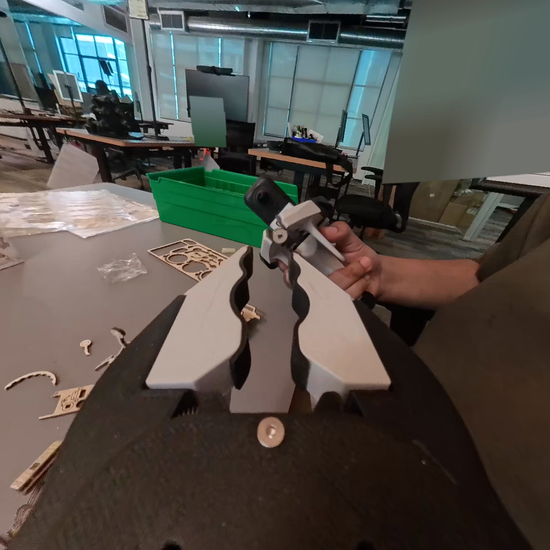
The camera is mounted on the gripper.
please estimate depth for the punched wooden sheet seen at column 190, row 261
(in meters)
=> 0.41
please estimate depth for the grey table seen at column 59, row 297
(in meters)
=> 0.29
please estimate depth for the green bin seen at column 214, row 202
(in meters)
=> 0.46
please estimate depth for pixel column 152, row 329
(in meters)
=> 0.08
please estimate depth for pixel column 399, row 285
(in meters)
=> 0.30
